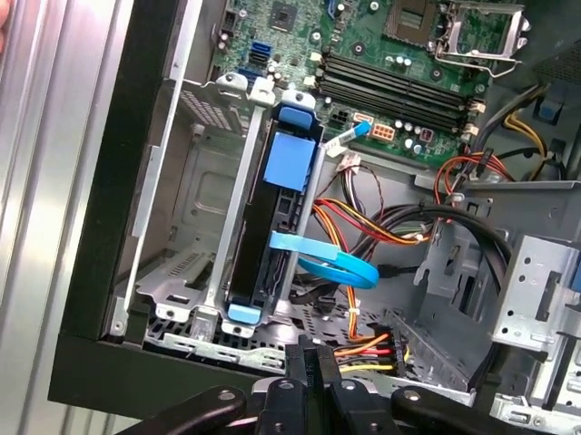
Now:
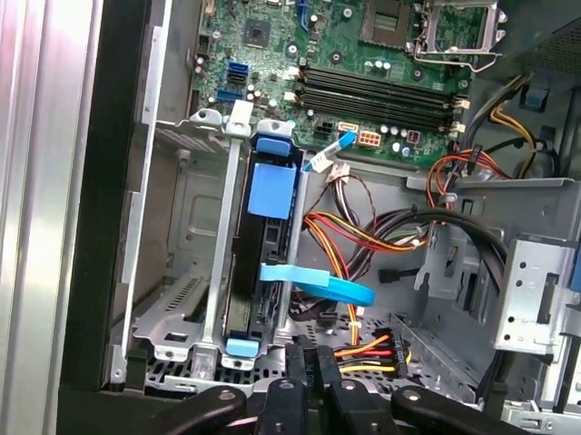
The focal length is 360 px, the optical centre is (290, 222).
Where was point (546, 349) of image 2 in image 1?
[541, 346]
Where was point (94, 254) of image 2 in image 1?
[109, 203]
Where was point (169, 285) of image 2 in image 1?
[169, 258]
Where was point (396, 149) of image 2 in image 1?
[408, 146]
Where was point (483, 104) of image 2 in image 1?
[498, 110]
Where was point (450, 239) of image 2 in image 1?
[453, 238]
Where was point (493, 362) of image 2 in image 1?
[488, 355]
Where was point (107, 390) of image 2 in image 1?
[106, 341]
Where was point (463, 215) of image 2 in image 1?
[469, 214]
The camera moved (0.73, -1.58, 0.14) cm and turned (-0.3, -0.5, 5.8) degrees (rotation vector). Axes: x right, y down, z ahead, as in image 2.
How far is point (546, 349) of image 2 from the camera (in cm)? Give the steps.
Same point in image 1: (541, 346)
Lens distortion: small
Without the rotation = (541, 346) rotated by (0.3, 0.5, -5.8) degrees = (557, 318)
Disparity in y = 318 - 349 = -31 px
Pixels from centre = 318 - 222 = 96 px
Depth = (focal length × move down - pixels from centre × move ahead) / disparity = (360 × (-1.58) - 96 × 0.14) / (-31) = (-568.8 - 13.44) / (-31) = -582.24 / (-31) = 18.8 cm
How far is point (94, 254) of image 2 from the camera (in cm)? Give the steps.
Same point in image 1: (109, 203)
Lens distortion: small
Without the rotation = (109, 203) rotated by (0.3, 0.5, -5.8) degrees = (112, 219)
Disparity in y = 219 - 254 = -35 px
Pixels from centre = 219 - 222 = -3 px
Depth = (focal length × move down - pixels from centre × move ahead) / disparity = (360 × (-1.58) - (-3) × 0.14) / (-35) = (-568.8 - (-0.42)) / (-35) = -568.38 / (-35) = 16.2 cm
